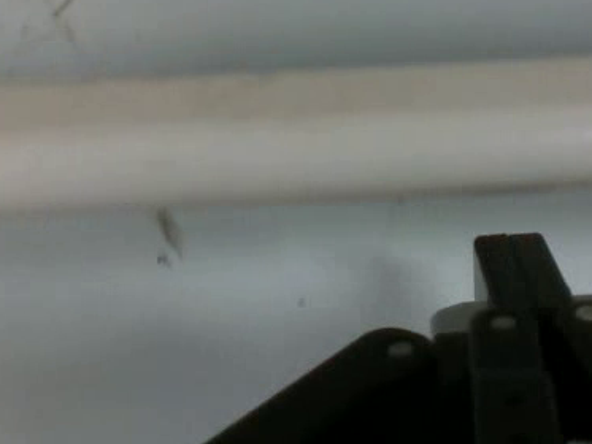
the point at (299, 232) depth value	233 mm.
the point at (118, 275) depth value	236 mm.
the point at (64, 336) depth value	239 mm.
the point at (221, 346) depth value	236 mm.
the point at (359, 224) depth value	231 mm.
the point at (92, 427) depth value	240 mm.
